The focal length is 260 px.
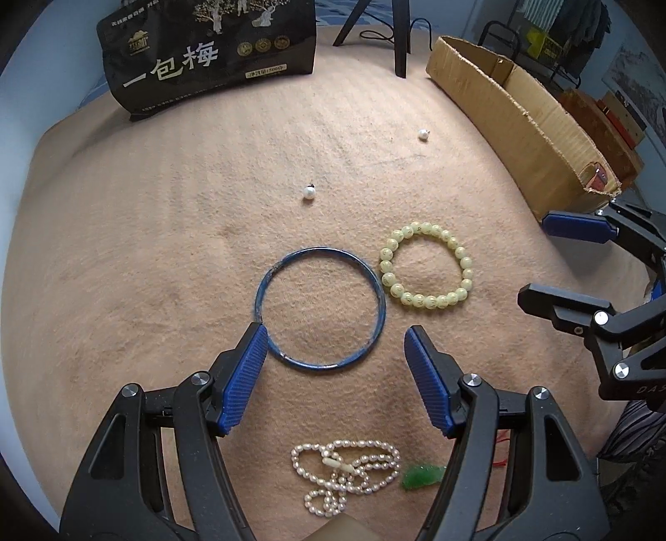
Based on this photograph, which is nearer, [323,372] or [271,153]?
[323,372]

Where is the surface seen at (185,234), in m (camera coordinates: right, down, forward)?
(-0.097, -0.018, 0.147)

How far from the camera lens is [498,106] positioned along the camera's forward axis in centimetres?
16.9

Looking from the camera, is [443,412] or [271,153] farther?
[271,153]

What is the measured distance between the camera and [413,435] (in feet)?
0.37

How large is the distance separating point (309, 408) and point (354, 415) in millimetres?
24

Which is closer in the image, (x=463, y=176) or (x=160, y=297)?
(x=160, y=297)

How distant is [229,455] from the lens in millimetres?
101

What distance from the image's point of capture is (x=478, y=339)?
13.5 centimetres

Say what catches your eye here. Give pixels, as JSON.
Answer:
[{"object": "green pendant", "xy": [421, 476]}, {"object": "pale yellow bead bracelet", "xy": [428, 228]}, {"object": "tripod", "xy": [399, 37]}, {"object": "black bag", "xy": [207, 54]}, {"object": "blue bangle", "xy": [320, 249]}, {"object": "pearl necklace", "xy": [357, 445]}]

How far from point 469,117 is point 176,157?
296 millimetres

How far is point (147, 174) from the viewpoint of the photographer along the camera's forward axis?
165 millimetres

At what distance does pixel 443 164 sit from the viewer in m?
0.19

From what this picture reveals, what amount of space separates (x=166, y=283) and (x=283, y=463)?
125 millimetres

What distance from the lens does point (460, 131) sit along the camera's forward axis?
0.698 feet

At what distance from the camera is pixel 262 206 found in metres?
0.16

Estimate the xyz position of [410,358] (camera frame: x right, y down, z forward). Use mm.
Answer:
(34, 42, 105)

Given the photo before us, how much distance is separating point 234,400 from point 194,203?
0.14 meters
